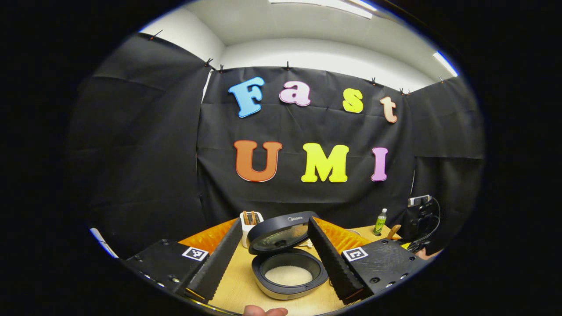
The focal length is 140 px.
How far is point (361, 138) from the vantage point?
35.14 inches

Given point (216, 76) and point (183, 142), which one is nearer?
point (183, 142)

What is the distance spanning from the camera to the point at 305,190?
887mm

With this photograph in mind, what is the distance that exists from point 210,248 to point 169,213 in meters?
0.802

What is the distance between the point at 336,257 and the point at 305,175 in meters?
0.834

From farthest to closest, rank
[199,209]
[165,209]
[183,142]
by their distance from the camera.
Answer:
1. [199,209]
2. [183,142]
3. [165,209]

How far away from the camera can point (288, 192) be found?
88.1 cm

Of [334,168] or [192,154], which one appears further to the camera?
[334,168]

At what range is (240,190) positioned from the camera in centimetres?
85.8

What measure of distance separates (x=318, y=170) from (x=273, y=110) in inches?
21.21

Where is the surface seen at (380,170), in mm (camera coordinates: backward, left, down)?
(-859, -754, 87)

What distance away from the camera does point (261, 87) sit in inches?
33.72

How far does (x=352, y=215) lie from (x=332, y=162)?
1.605ft

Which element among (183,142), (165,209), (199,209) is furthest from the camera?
(199,209)

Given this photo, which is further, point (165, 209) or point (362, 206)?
point (362, 206)

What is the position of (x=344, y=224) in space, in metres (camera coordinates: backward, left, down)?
(-0.875, -0.485, 0.553)

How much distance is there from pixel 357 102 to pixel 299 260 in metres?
1.143

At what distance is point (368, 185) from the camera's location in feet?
2.845

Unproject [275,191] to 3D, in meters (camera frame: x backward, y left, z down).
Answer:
(-0.878, 0.029, 0.224)

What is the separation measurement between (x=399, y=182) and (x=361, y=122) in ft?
2.048

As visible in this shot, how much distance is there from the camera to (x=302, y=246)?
21.82 inches

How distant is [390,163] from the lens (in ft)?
2.798

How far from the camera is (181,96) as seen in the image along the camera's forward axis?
612 millimetres
